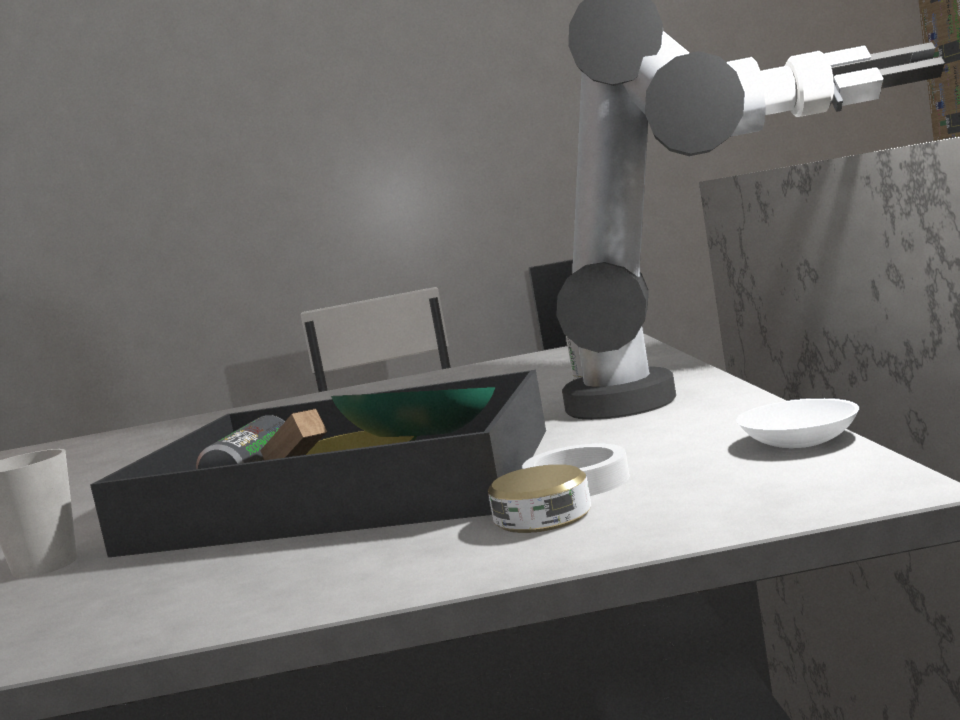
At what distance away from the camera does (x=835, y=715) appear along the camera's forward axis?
5.182ft

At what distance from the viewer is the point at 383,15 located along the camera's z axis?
3947mm

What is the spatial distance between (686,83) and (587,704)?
4.647 ft

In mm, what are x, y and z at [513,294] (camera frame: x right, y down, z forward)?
(144, -281, 4164)

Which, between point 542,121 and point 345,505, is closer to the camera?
point 345,505

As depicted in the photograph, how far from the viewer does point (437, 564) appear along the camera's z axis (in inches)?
30.07

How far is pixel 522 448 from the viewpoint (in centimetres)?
99.1

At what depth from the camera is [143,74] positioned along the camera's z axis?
3829 millimetres

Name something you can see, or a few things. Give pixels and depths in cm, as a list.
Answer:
- can (539, 498): 78.8 cm
- cup (36, 513): 92.0 cm

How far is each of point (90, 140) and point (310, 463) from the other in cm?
338.4

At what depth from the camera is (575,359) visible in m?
1.33

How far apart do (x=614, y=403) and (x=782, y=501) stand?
39.4 cm

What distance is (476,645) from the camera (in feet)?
7.88

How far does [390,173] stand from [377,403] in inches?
125.56

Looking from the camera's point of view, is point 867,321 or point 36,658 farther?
point 867,321

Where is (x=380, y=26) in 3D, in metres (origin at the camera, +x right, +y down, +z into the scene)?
(-0.406, -1.359, 3.950)

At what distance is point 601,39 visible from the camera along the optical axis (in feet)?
3.57

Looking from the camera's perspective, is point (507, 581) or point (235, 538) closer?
point (507, 581)
